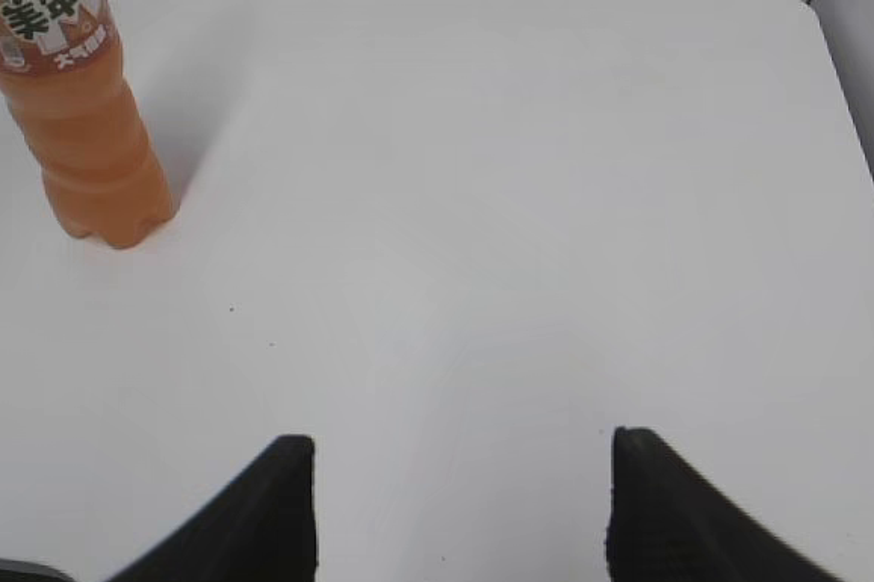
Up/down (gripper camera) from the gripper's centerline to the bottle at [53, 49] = Up.
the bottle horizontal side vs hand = Left.
